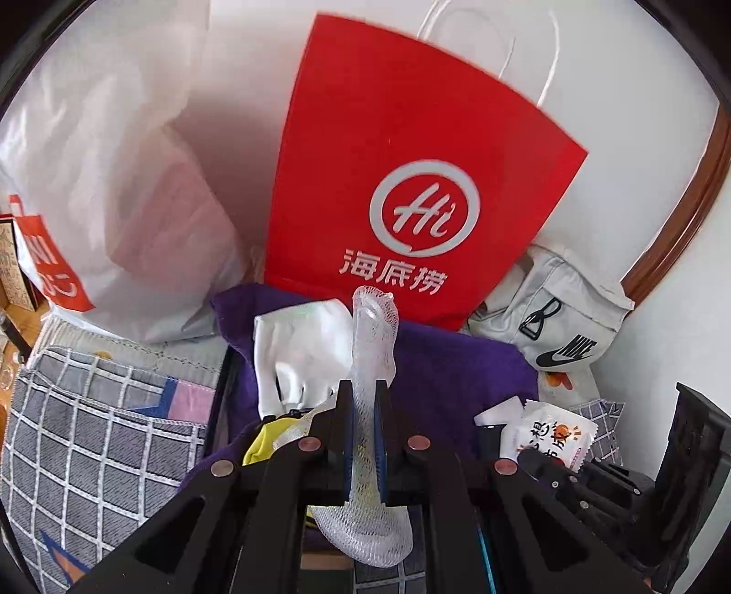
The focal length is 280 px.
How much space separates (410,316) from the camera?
0.29 metres

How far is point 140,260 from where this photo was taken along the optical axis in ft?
0.42

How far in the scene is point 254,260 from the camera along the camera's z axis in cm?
27.0

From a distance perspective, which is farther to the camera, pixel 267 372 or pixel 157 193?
pixel 267 372

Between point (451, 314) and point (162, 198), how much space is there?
11.04 inches

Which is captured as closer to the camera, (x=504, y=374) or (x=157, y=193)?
(x=157, y=193)

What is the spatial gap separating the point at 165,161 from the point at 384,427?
0.18 metres

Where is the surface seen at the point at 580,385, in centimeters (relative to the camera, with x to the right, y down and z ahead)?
(41.8, 13.0, 40.3)

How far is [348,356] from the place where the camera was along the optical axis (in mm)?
225

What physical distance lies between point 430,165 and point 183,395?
0.866 ft

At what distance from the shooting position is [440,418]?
10.37 inches

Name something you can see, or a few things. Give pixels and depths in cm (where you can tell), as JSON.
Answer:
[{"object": "white plastic bag", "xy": [105, 183]}, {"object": "purple towel", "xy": [452, 366], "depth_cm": 30.5}, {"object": "white foam net sleeve", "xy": [373, 361]}, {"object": "white glove", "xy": [297, 347], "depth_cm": 21.5}, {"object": "small yellow bag", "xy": [265, 441], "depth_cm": 15.9}, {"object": "red paper bag", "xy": [402, 183], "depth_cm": 17.8}]

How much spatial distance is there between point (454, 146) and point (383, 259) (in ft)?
0.36

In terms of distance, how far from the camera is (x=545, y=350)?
0.32 m

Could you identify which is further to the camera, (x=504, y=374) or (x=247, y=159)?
(x=504, y=374)

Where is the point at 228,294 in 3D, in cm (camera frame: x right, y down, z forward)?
(-11.2, -2.0, 21.9)

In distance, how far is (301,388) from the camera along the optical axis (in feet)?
0.64

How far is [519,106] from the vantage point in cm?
12.6
